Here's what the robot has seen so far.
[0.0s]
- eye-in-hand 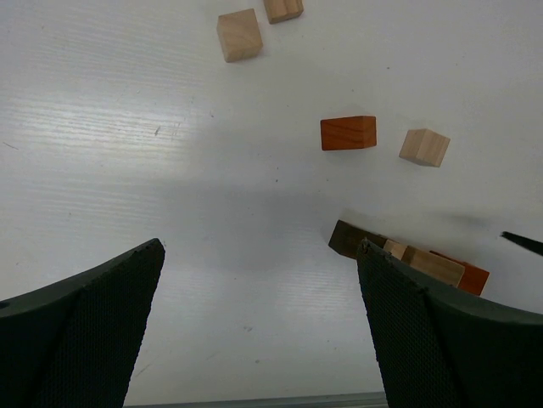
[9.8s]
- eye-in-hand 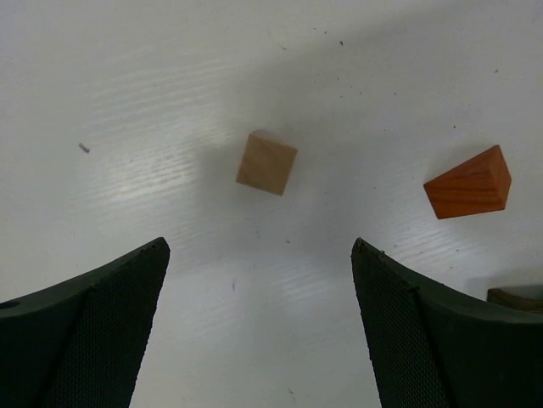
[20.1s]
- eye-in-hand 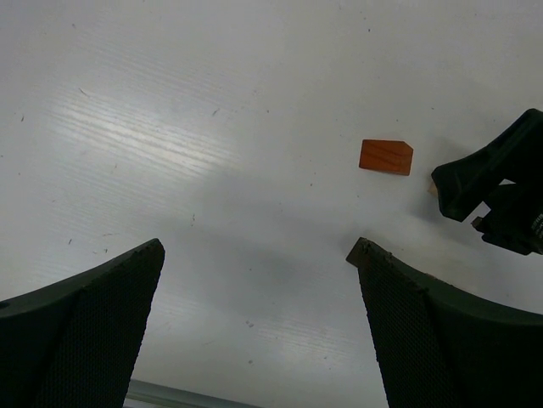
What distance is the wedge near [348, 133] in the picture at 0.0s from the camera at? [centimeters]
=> 31 centimeters.
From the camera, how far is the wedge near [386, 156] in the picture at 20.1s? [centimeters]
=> 33 centimeters.
